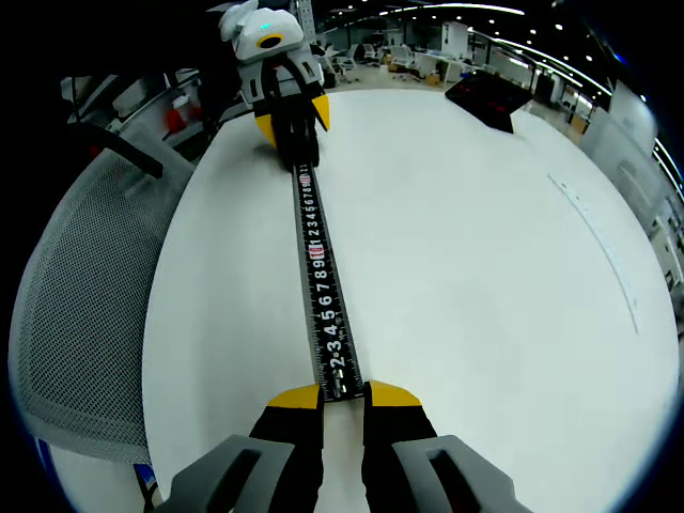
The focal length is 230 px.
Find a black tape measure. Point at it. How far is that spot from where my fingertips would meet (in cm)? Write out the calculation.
Where the fingertips would meet: at (350, 375), depth ≈ 12.5 cm
Black tape measure: at (340, 382), depth ≈ 11.3 cm
Ahead = object depth − fingertip depth = 11.3 − 12.5 = -1.2 cm
Right of the fingertips ≈ -0.6 cm
Down from the fingertips ≈ -0.2 cm
Total distance = √(ahead² + right² + down²) = √((-1.2)² + (-0.6)² + (-0.2)²) = 1.4 cm
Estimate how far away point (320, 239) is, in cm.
17.1
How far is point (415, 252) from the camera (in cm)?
17.0
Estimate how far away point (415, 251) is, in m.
0.171
